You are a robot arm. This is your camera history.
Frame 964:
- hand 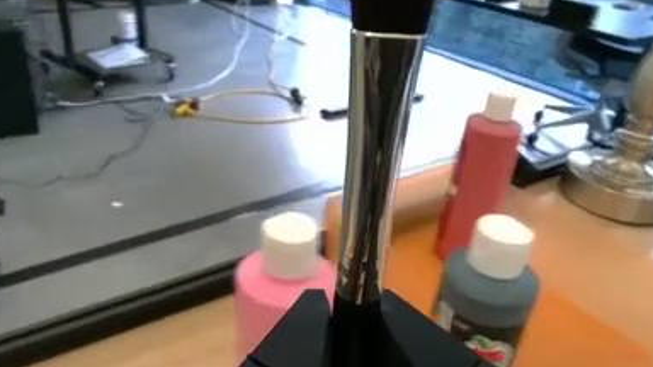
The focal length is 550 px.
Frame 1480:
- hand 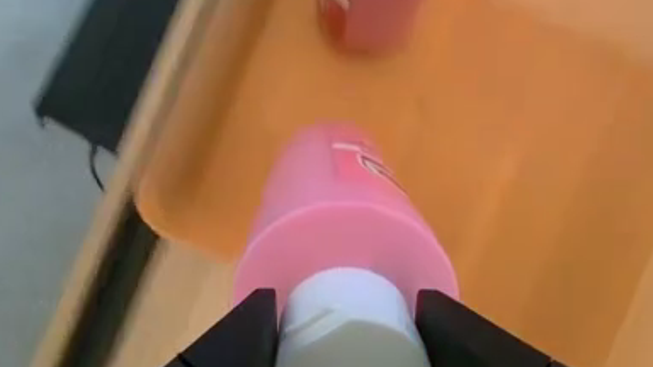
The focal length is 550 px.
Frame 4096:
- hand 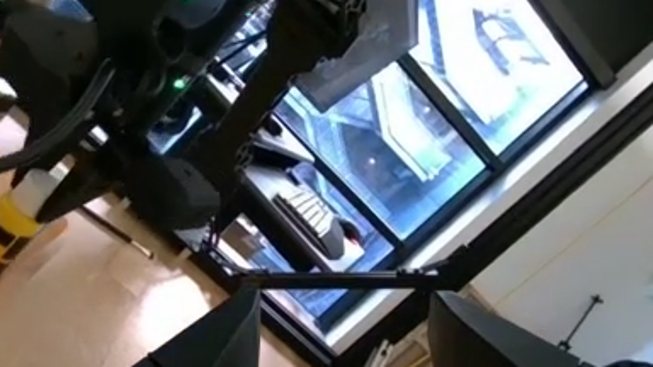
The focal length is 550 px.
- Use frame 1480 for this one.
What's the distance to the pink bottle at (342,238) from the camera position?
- 0.4 feet
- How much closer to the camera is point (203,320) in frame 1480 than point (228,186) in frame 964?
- 6.6 feet
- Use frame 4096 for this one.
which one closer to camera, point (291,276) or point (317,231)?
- point (291,276)
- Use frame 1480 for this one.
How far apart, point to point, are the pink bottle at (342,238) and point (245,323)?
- 0.1 feet
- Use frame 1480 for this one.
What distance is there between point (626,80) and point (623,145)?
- 0.1 feet
